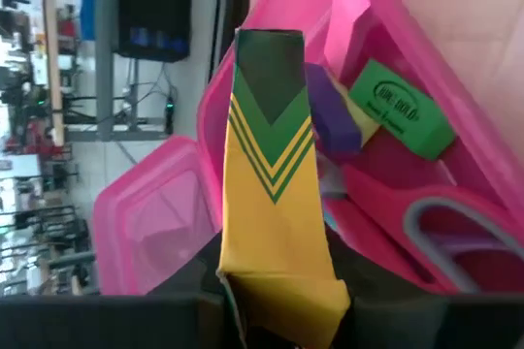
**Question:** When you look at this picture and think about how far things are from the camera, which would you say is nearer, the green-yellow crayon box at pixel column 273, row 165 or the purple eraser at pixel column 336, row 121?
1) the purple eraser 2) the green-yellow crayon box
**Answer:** 2

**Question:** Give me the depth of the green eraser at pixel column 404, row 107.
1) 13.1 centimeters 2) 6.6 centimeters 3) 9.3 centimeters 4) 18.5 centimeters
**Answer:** 1

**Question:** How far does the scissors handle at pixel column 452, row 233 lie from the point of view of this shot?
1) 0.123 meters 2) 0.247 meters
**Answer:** 1

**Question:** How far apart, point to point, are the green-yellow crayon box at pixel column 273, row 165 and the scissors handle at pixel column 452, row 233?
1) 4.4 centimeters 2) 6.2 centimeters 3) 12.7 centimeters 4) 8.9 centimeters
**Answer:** 4

